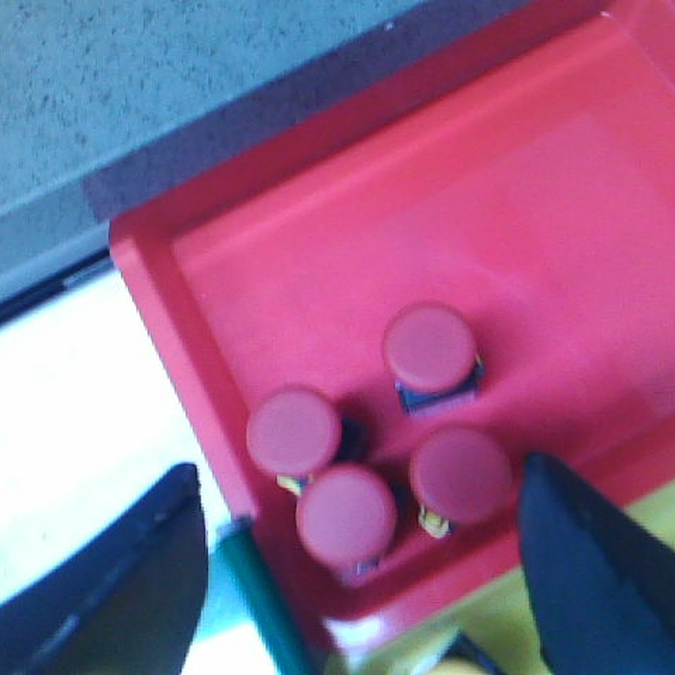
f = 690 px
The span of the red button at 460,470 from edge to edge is 1.4 inches.
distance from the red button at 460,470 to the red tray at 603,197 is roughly 7.3 inches
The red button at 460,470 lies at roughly 10.2 inches from the camera.
